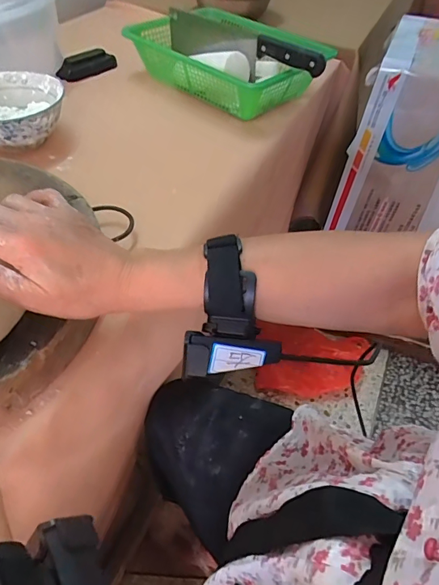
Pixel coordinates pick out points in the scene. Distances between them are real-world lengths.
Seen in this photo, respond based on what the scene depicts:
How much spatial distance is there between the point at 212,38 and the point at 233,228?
1.037ft

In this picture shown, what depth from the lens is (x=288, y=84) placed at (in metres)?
0.64

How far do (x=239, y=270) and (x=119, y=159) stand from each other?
0.38m

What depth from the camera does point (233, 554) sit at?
36.1cm

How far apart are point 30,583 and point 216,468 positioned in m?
0.32

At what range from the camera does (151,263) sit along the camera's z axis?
0.991ft

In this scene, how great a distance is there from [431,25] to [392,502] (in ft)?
3.31

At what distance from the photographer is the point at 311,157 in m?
0.93

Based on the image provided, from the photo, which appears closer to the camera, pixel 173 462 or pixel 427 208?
pixel 173 462

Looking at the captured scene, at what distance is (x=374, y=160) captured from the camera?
2.784 feet

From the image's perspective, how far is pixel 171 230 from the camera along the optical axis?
0.68 metres

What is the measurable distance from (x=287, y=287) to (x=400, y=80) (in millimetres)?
644

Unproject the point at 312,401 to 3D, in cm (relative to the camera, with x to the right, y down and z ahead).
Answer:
(25.4, 29.5, 114.1)

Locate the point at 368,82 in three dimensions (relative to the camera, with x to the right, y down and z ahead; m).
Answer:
(0.285, -0.403, 0.805)

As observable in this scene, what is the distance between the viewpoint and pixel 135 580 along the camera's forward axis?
841 mm

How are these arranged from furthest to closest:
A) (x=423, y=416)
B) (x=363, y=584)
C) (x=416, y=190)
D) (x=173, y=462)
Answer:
(x=423, y=416), (x=416, y=190), (x=173, y=462), (x=363, y=584)

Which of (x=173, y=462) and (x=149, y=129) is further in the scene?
(x=149, y=129)

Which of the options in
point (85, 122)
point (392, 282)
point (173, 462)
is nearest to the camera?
point (392, 282)

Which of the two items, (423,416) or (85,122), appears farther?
(423,416)

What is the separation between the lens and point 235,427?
0.51 metres

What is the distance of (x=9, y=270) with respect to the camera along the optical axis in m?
0.28

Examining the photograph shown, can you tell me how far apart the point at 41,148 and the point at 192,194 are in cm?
21.8

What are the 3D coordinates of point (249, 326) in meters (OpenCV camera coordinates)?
(0.022, 0.025, 0.312)
